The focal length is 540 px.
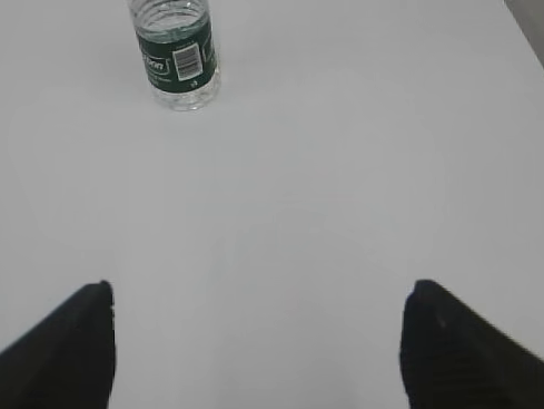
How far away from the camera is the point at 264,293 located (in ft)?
1.21

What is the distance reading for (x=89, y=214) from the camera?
40.6 cm

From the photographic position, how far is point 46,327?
96 millimetres

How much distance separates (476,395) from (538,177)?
0.37m

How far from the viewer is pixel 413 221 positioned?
397 mm

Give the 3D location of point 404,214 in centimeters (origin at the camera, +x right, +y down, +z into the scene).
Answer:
(9.6, 0.7, 40.0)

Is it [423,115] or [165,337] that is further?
[423,115]

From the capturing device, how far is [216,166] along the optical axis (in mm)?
430

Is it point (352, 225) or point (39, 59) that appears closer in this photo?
point (352, 225)

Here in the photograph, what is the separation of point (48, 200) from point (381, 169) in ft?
0.84

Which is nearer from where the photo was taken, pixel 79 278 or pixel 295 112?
pixel 79 278

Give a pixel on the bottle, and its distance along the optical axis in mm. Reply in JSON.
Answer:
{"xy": [172, 33], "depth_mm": 395}

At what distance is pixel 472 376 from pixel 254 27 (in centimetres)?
48.2

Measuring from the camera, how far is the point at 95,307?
105 millimetres

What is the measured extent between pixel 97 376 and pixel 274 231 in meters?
0.29

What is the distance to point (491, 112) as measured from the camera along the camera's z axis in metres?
0.45

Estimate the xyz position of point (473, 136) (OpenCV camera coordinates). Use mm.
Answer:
(160, -54, 439)

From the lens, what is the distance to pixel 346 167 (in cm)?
42.6
